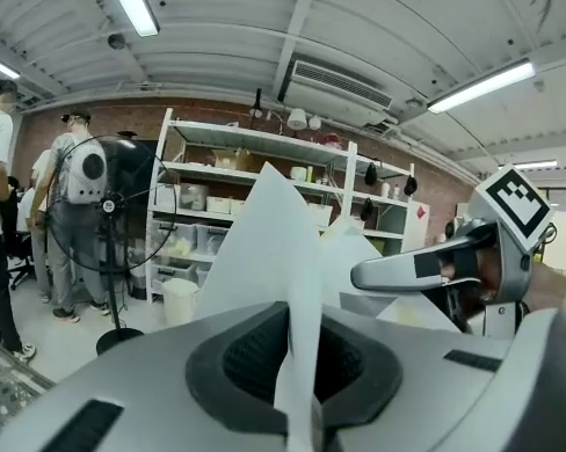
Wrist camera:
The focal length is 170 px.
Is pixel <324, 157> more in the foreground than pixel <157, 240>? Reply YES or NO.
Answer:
NO
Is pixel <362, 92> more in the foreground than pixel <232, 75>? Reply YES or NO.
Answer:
YES
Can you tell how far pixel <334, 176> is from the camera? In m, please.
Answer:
2.63 m
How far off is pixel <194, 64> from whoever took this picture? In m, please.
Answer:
1.78 m
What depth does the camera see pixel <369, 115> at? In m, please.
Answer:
2.16 m
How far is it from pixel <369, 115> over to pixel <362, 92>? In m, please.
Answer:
0.48 m
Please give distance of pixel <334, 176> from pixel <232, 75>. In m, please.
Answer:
2.22 m
